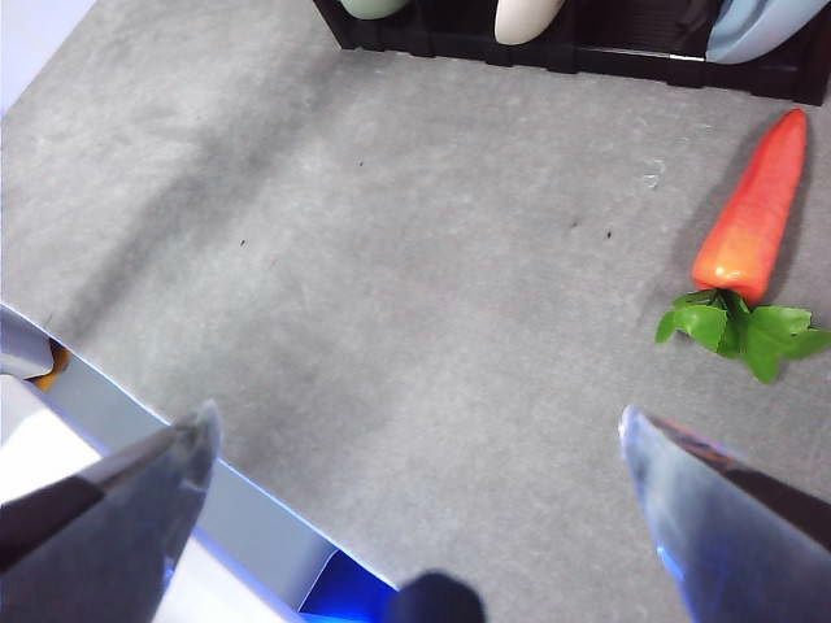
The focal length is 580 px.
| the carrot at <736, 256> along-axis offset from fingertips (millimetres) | 192 |
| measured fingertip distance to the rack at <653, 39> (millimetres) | 402 |
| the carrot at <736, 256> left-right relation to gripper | right |
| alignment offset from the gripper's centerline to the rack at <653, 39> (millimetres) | 166 to the right, then 101 up |
